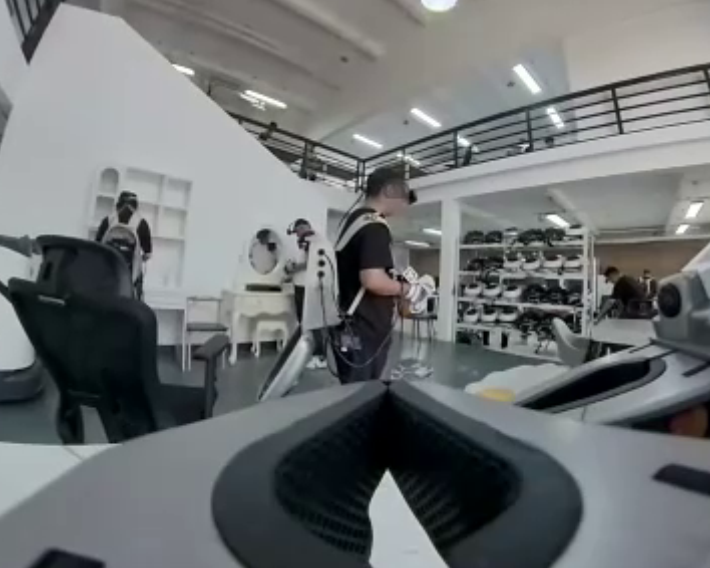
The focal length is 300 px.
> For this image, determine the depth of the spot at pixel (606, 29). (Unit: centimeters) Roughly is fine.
260 centimeters
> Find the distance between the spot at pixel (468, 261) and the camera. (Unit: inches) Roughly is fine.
181 inches
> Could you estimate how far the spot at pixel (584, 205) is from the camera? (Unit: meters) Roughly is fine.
4.30 meters
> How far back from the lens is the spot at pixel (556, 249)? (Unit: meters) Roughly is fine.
3.57 meters
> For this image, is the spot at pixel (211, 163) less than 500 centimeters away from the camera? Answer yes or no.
yes
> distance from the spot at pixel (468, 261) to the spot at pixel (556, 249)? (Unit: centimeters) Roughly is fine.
138 centimeters
